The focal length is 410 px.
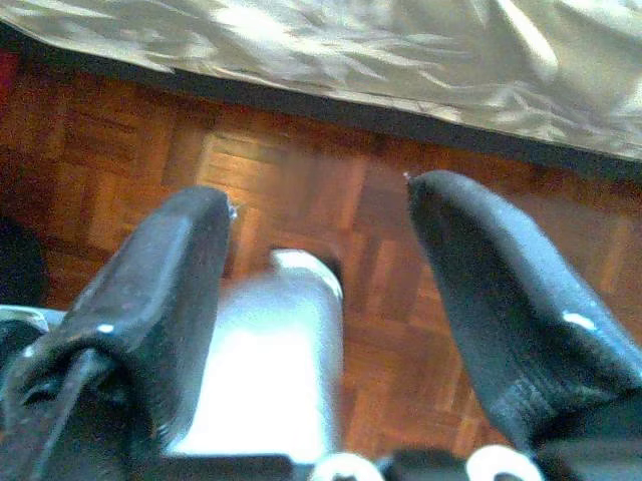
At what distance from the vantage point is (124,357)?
0.189 ft

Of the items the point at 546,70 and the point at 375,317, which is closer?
the point at 546,70

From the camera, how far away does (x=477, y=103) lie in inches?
16.28

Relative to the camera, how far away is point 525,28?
0.280 meters

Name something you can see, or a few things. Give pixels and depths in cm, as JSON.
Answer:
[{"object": "wood floor", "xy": [300, 170], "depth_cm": 66.1}]

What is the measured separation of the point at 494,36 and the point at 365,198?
382 mm

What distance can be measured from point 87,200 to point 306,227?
383 millimetres

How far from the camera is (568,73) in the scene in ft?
1.045

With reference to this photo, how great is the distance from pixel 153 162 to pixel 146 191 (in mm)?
51

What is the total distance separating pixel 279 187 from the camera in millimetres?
667

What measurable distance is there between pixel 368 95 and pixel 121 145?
420 millimetres

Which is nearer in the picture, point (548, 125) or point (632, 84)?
point (632, 84)

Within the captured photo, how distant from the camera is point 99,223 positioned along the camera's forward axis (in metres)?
0.700

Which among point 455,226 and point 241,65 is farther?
point 241,65

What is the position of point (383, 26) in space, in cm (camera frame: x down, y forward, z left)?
(-16.6, 31.5, -4.9)

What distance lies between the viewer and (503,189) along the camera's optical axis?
650mm

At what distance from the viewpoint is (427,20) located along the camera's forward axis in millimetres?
297

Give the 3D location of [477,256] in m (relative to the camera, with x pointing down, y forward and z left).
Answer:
(0.003, 0.071, -0.028)
